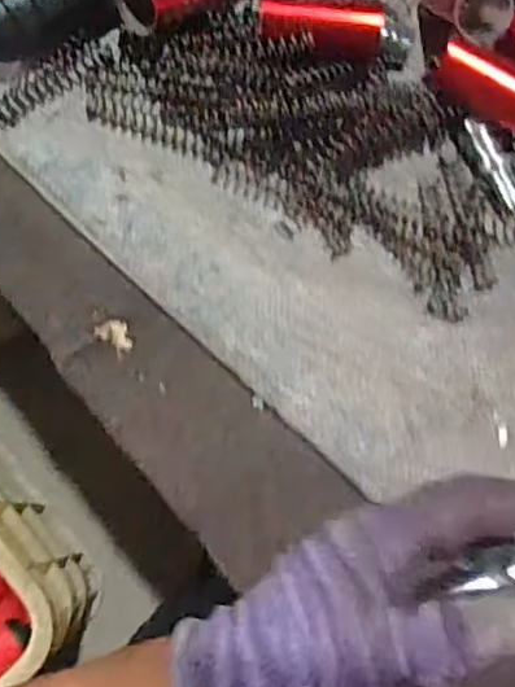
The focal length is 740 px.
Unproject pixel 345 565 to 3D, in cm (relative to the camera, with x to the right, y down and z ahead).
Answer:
(3.0, 7.2, 25.7)

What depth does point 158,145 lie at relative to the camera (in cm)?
37.1

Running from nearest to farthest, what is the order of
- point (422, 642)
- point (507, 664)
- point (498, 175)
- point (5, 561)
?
point (422, 642) → point (507, 664) → point (498, 175) → point (5, 561)

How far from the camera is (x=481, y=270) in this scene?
367mm

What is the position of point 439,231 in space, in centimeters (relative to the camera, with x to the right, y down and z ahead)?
(9.4, -5.8, 37.1)

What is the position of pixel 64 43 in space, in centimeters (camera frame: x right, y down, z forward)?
(-10.1, -15.7, 37.3)

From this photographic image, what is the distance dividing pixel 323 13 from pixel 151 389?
0.202 metres

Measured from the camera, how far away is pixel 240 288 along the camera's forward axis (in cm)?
36.0

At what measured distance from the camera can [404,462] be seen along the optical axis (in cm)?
34.7

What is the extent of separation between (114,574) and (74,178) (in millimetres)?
641

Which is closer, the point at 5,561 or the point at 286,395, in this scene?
the point at 286,395

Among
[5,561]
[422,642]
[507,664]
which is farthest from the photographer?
[5,561]

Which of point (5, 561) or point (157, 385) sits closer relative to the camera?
point (157, 385)

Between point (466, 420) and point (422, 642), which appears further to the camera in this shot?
point (466, 420)

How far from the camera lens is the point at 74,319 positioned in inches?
13.84

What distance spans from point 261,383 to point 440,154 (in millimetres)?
154

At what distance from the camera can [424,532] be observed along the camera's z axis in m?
0.258

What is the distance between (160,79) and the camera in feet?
1.210

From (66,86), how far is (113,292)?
0.381 ft

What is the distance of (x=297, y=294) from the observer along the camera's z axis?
36.1 cm

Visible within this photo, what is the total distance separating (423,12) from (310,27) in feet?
0.297

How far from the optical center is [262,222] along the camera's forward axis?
367 mm

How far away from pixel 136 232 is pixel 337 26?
143 millimetres
